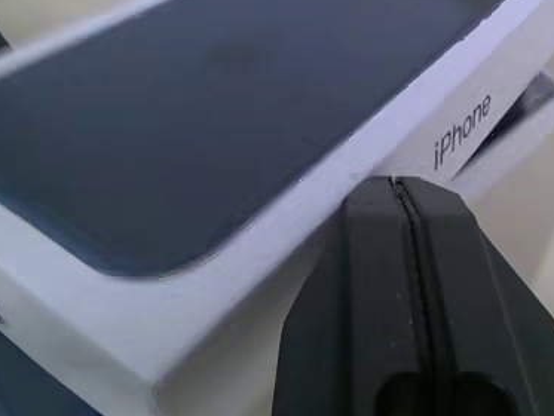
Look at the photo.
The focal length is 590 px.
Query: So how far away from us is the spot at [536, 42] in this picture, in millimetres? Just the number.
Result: 140
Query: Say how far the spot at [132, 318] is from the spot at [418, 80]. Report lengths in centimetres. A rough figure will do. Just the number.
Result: 7
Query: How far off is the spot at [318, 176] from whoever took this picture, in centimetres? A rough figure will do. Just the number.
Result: 10
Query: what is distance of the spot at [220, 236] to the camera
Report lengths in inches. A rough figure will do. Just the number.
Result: 4
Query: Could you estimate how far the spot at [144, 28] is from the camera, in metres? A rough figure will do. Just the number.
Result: 0.14
